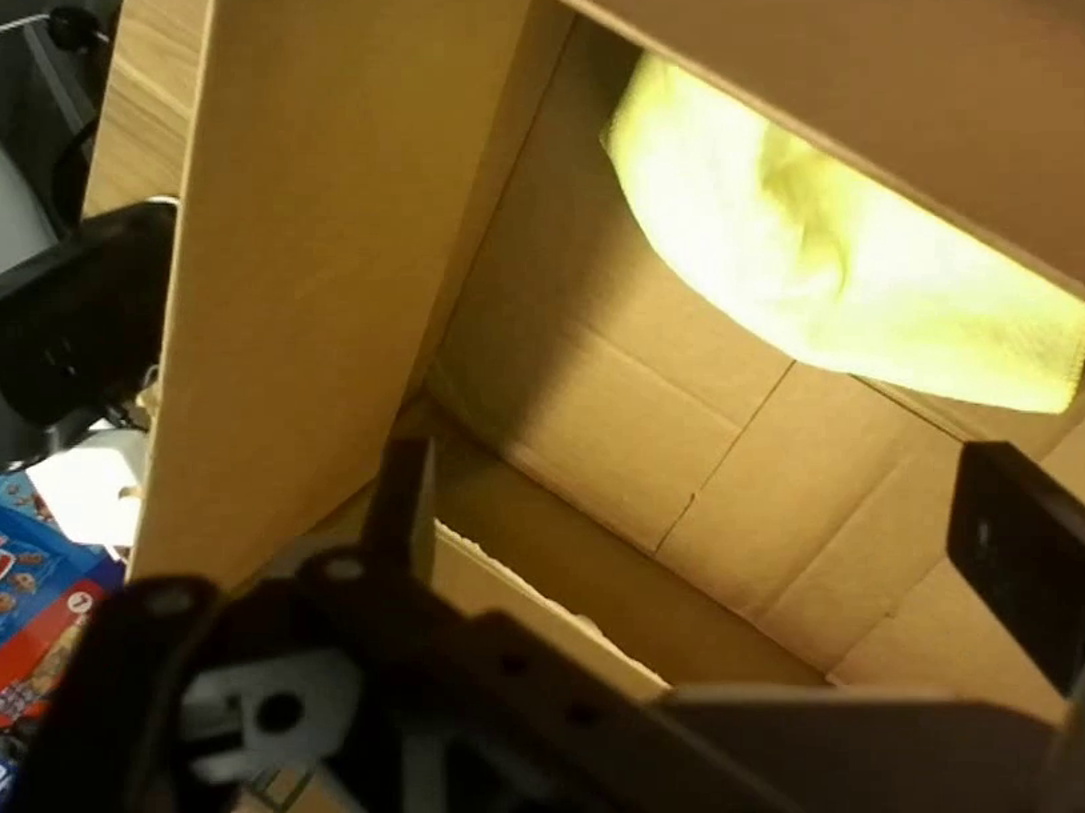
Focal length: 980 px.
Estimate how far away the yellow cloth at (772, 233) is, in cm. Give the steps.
True span: about 21.5 cm
Edge pixels: (606, 136), (1067, 405)
Span in pixels = sqrt((1067 - 606)^2 + (405 - 136)^2) = 534 px
Distance = focal length * true span / span in pixels = 980 * 21.5 / 534 = 39.5 cm
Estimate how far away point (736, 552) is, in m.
0.55
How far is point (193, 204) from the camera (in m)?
0.25
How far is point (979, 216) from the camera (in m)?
0.17
